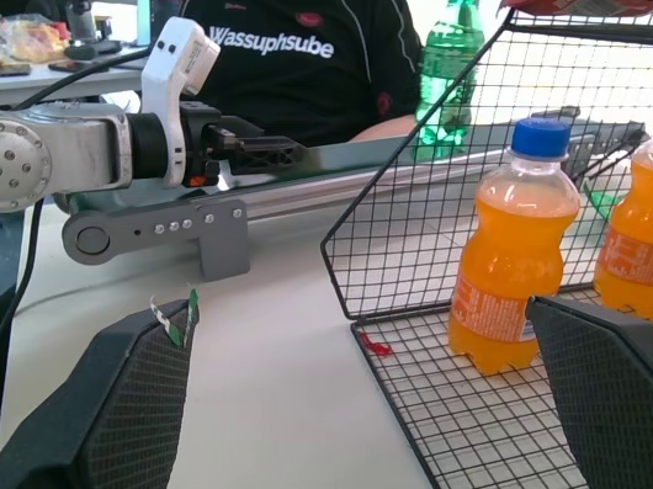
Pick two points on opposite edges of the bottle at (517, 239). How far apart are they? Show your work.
Real size ≈ 16.7 cm
Edges: (484, 373), (548, 120)
Size in the image = sqrt((548 - 484)^2 + (373 - 120)^2) = 261 px
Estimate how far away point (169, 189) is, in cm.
39.5
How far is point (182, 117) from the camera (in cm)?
38.6
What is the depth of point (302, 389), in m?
0.331
